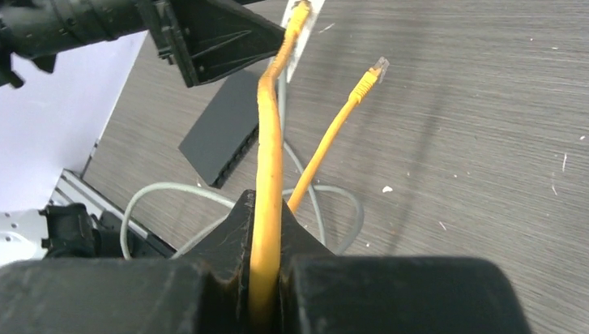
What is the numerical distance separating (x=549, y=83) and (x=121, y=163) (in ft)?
2.10

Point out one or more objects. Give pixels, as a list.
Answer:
- cable (270, 147)

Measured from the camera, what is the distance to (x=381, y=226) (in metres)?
0.38

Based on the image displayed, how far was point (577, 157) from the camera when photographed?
31.6cm

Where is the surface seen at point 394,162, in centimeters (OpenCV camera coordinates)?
(10.8, -0.5, 39.2)

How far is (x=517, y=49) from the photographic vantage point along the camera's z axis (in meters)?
0.36

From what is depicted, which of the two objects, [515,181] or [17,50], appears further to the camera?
[515,181]

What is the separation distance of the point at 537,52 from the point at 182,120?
0.48 meters

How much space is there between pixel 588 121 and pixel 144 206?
578mm

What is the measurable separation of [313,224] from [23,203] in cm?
64.7

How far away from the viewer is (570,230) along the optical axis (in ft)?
1.00

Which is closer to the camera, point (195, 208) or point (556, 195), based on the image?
point (556, 195)

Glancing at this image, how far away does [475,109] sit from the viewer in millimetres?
364

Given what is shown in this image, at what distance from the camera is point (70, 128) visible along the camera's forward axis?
0.71m

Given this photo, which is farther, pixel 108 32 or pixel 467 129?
pixel 467 129

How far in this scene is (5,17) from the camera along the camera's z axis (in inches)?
8.69

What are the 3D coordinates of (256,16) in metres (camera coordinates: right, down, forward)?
(-0.027, -0.104, 0.239)

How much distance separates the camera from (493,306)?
34 millimetres
